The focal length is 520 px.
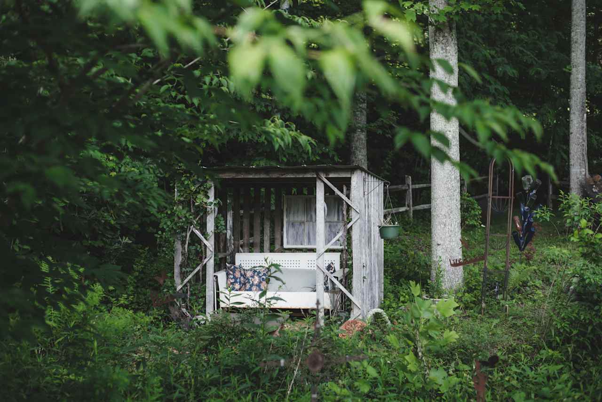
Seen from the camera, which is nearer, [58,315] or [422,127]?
[58,315]

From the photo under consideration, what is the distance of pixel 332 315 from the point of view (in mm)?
7730

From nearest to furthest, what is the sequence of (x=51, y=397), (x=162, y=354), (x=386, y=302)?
(x=51, y=397) < (x=162, y=354) < (x=386, y=302)

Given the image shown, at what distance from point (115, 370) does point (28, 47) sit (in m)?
2.39

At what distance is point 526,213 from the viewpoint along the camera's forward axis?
8.76 m

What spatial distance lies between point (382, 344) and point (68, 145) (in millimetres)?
4881

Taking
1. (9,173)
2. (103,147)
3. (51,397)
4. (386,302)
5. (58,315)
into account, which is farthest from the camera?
(386,302)

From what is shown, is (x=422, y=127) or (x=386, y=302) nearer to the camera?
(x=386, y=302)

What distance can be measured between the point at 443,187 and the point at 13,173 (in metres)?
7.10

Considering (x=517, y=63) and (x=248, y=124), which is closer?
(x=248, y=124)

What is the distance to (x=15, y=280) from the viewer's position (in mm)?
2359

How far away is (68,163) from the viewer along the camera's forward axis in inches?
89.5

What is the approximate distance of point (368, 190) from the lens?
8.19 meters

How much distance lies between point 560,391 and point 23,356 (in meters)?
4.18

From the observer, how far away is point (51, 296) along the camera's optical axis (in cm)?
239

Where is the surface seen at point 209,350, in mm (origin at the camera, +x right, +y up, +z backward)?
(-868, -1429, -4949)

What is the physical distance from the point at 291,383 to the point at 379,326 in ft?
11.8

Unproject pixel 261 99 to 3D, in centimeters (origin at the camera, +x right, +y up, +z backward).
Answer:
(-75, 192, -984)

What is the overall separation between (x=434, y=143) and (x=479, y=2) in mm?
2281

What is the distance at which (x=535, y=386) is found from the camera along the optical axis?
14.2ft

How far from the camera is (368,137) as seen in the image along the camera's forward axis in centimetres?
1742

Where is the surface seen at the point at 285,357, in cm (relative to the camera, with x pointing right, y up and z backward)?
(-12, -124, -409)

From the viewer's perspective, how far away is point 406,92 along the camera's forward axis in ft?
4.94
